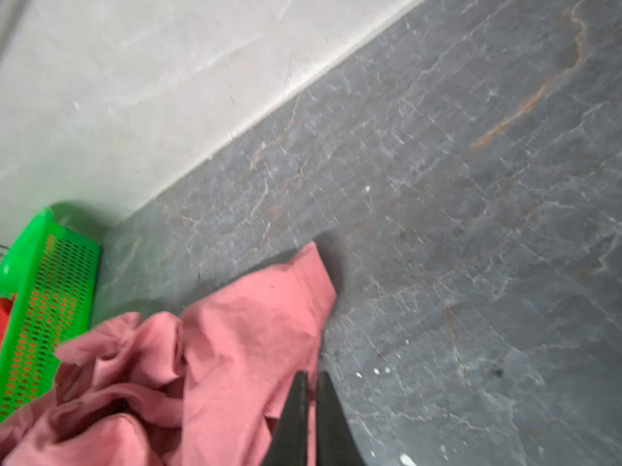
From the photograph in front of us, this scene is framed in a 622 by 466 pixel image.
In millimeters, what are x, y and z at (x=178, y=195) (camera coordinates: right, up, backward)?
(-206, 55, -406)

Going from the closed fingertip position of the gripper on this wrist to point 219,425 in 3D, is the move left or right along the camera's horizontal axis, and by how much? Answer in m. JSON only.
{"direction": "left", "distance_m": 0.067}

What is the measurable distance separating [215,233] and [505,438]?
0.306m

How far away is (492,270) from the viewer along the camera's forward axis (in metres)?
0.160

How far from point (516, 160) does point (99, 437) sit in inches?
13.50

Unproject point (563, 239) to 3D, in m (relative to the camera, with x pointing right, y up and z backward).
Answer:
(0.142, -0.003, -0.146)

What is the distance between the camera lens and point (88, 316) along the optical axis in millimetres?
451

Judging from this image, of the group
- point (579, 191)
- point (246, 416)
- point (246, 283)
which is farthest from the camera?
point (246, 283)

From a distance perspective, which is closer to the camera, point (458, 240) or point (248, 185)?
point (458, 240)

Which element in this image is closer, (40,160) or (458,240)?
(458,240)

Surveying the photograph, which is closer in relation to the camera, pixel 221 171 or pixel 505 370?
pixel 505 370

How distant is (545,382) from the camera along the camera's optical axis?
0.438ft

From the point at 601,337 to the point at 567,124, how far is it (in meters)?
0.117

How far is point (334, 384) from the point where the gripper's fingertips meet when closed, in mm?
111

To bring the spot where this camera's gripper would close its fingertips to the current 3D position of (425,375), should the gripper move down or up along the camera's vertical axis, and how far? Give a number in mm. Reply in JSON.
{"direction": "down", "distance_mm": 32}

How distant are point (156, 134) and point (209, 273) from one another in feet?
0.726

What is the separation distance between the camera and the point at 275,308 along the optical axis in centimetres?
22.1

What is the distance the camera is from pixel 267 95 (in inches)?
13.81

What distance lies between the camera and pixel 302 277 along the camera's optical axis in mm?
216

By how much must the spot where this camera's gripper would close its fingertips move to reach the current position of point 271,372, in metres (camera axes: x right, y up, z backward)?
(-0.029, -0.048, -0.103)

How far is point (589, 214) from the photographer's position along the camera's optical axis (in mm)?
144

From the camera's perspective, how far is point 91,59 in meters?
0.291

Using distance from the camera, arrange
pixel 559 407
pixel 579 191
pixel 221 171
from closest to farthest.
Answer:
pixel 559 407, pixel 579 191, pixel 221 171

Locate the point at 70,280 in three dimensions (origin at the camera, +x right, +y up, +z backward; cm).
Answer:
(-39.9, -7.4, -43.4)

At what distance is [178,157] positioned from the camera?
42.2cm

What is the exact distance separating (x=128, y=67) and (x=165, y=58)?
0.145ft

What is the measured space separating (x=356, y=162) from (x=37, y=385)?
496 mm
